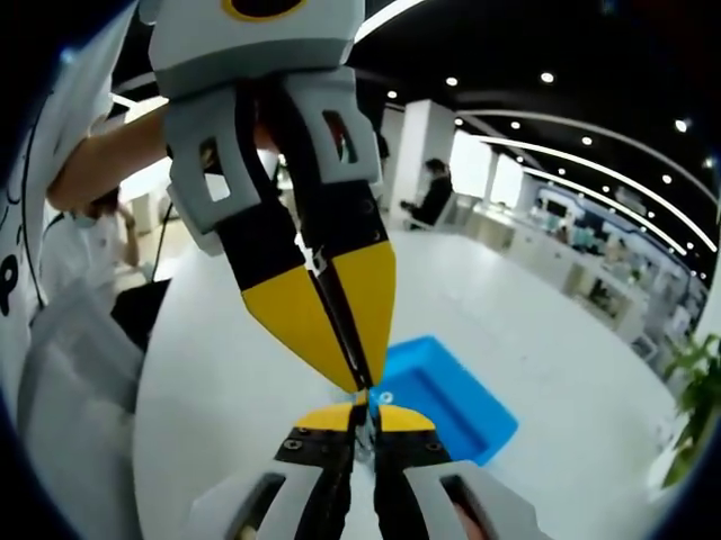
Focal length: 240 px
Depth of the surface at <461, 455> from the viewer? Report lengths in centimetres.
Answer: 20.6 centimetres.
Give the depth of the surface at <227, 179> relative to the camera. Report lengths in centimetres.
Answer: 6.5 centimetres.
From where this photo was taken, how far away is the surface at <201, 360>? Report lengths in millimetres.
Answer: 265 millimetres.
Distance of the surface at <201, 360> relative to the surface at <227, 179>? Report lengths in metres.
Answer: 0.303 metres.
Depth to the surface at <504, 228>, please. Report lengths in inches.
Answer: 86.3 inches.
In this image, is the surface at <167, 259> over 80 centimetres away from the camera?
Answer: Yes.
